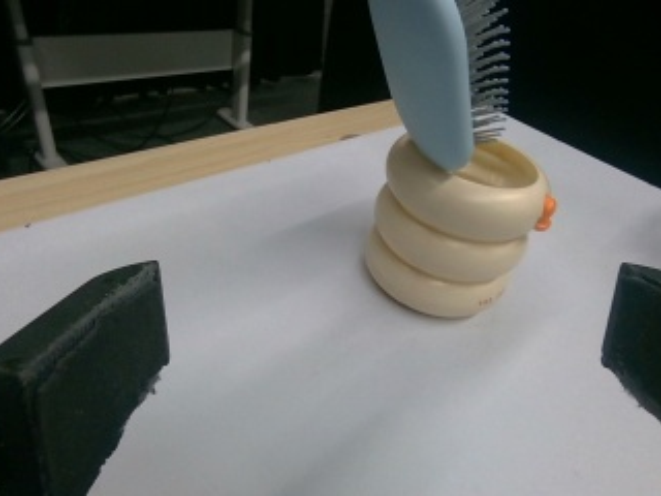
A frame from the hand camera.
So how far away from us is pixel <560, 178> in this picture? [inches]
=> About 20.1 in.
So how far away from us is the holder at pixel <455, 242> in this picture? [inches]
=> About 10.2 in.
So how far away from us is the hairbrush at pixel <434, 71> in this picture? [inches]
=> About 7.4 in.
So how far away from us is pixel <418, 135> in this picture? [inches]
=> About 9.3 in.
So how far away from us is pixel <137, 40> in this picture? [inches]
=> About 59.1 in.
